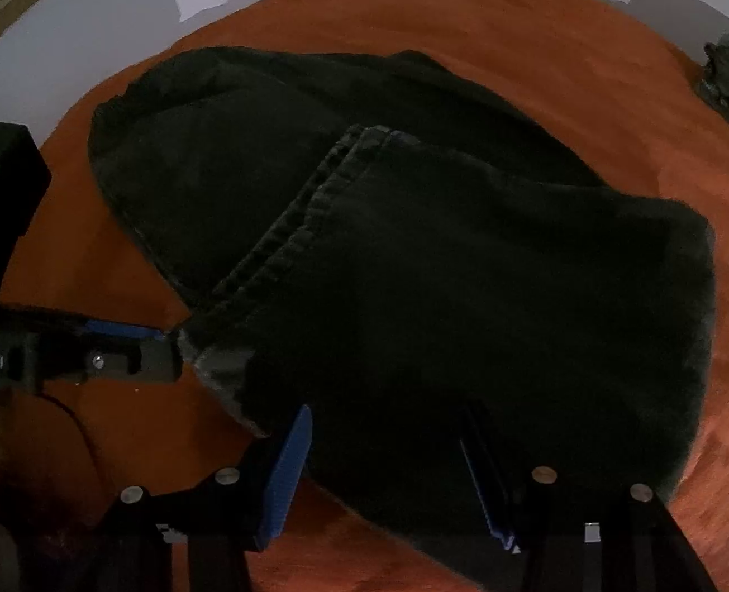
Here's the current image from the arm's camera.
[INFO] camera-nearest of the point at column 474, row 139 and the point at column 298, row 531: the point at column 298, row 531
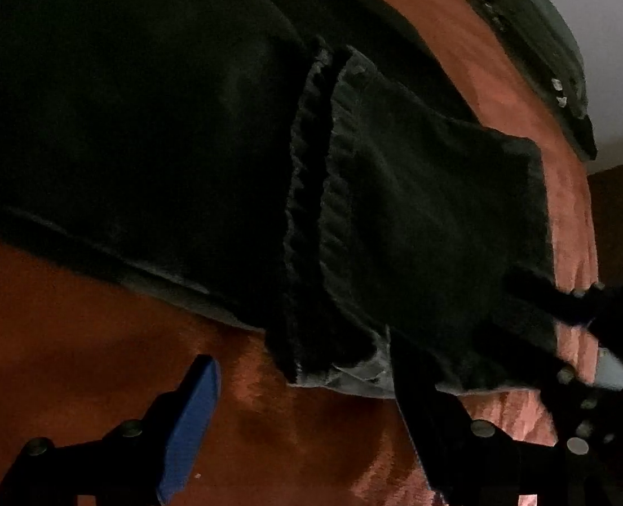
[INFO] camera-nearest of the folded dark grey garment at column 535, row 39 and the orange bed cover at column 28, row 349: the orange bed cover
